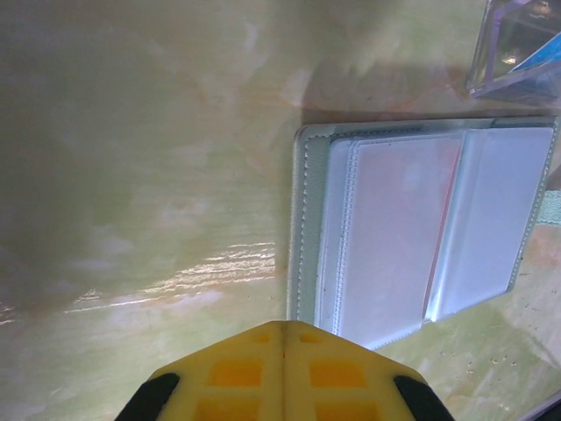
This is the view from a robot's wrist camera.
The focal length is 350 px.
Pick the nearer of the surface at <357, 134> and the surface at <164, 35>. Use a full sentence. Of the surface at <357, 134> and the surface at <164, 35>, the camera is closer to the surface at <164, 35>.
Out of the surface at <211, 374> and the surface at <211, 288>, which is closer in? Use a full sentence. Of the two, the surface at <211, 374> and the surface at <211, 288>, the one nearest the camera is the surface at <211, 374>.
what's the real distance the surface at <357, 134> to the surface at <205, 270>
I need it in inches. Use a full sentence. A straight line from the surface at <357, 134> to the surface at <205, 270> would be 2.7 inches long.
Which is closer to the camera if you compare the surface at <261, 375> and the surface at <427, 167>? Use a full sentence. Of the surface at <261, 375> and the surface at <427, 167>, the one in front from the camera's view is the surface at <261, 375>.
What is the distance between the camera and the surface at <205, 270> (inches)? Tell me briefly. The surface at <205, 270> is at a depth of 4.4 inches.
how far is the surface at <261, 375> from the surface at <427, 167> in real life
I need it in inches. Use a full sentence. As the crow flies, the surface at <427, 167> to the surface at <261, 375> is 4.0 inches.
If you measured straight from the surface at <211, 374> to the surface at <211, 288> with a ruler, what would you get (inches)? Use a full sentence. Measured in 3D, the distance from the surface at <211, 374> to the surface at <211, 288> is 1.9 inches.
